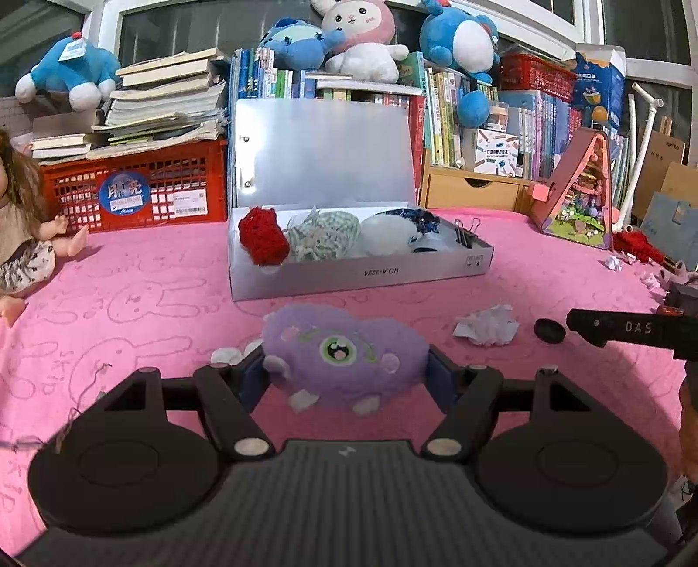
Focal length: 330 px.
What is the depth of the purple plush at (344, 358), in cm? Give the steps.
Physical size ≈ 6.5 cm
Endpoints: (265, 356), (426, 362)
Size in the image = sqrt((426 - 265)^2 + (362 - 356)^2) = 161 px
Depth = focal length * physical size / size in the image = 330 * 6.5 / 161 = 13.3 cm
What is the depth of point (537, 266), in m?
0.422
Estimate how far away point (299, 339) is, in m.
0.126
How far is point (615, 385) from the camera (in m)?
0.197
